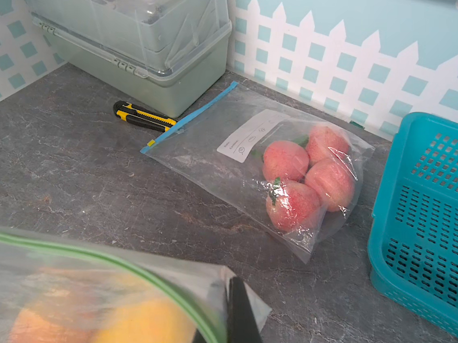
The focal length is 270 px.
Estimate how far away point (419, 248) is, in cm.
39.1
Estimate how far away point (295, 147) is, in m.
0.431
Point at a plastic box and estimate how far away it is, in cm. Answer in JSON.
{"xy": [128, 9], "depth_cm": 42.4}
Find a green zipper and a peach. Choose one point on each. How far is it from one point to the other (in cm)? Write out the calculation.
Green zipper: pixel (214, 335), depth ≈ 7.0 cm
Peach: pixel (286, 160), depth ≈ 42.0 cm
Gap in the image plane ≈ 10.2 cm
Depth gap = 42.0 − 7.0 = 35.0 cm
Total distance = √(gap in the image plane² + depth gap²) = √(10.2² + 35.0²) = 36.5 cm
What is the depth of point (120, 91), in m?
0.619
